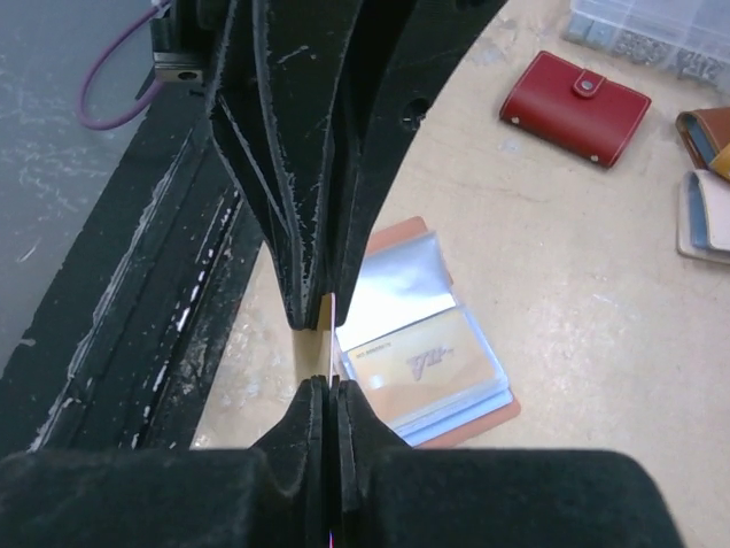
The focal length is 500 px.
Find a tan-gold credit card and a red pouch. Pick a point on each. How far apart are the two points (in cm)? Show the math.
Tan-gold credit card: at (421, 364), depth ≈ 33.3 cm
Red pouch: at (567, 106), depth ≈ 41.7 cm
Gap in the image plane ≈ 24.5 cm
Depth gap = 41.7 - 33.3 = 8.4 cm
Straight-line distance = √(gap in the image plane² + depth gap²) = √(24.5² + 8.4²) = 25.9 cm
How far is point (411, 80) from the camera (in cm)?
11.9
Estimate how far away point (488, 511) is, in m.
0.031
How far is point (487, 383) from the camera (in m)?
0.325
